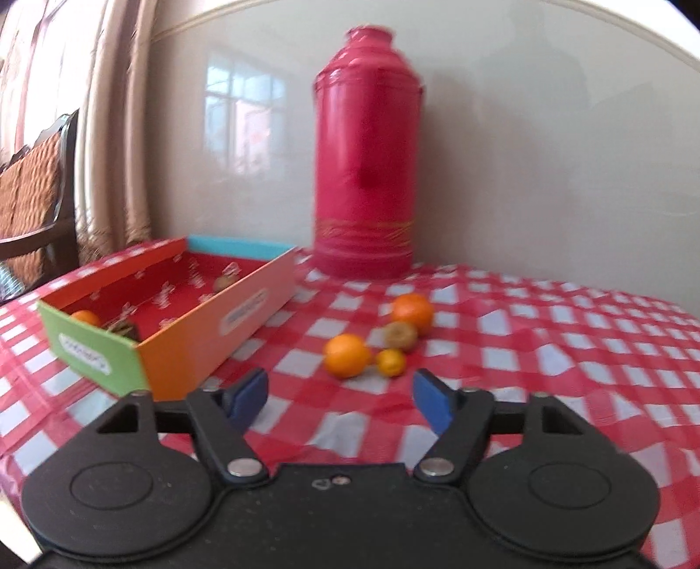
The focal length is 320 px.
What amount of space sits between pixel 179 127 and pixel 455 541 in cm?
77.3

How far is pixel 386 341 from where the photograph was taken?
0.26 metres

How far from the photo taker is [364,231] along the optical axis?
0.39m

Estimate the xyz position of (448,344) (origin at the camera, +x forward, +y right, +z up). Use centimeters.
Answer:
(27.6, 9.4, -4.2)

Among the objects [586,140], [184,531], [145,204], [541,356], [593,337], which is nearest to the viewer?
[184,531]

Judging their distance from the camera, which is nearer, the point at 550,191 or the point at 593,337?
the point at 593,337

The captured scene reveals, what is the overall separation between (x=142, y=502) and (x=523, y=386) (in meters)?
0.25

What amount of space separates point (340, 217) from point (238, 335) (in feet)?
0.69

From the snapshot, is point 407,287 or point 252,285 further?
point 407,287

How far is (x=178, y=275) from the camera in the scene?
37.9 centimetres

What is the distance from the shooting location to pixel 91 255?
1.869 feet

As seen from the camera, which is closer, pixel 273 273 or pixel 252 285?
pixel 252 285

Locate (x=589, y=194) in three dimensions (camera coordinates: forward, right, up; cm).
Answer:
(39.8, 40.6, 16.8)

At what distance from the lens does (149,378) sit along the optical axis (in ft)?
0.52

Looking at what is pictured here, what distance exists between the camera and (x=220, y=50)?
1.612ft

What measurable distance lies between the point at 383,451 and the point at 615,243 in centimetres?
53.6

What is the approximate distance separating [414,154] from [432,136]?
0.11 m

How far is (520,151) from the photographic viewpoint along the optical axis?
41.9cm

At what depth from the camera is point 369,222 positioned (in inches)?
15.26

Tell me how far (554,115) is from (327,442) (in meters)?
0.55

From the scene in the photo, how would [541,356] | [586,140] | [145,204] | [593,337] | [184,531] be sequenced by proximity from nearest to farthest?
[184,531] → [541,356] → [593,337] → [586,140] → [145,204]

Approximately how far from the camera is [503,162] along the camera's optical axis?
434 mm

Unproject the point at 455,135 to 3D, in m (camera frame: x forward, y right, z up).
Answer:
(0.444, 0.178, 0.255)
